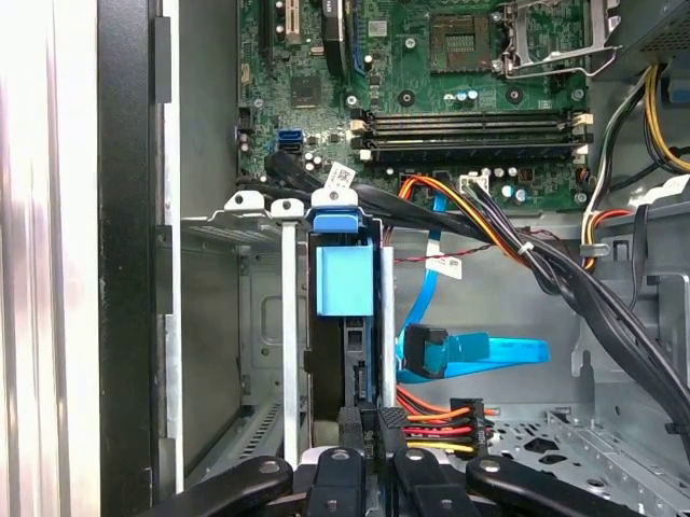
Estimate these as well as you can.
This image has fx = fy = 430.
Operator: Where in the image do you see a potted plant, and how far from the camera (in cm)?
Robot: The camera can't see the potted plant from here.
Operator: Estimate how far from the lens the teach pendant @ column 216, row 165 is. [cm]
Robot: I can't spot any teach pendant.
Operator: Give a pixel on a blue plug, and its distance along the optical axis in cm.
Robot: column 474, row 353, 19.1 centimeters
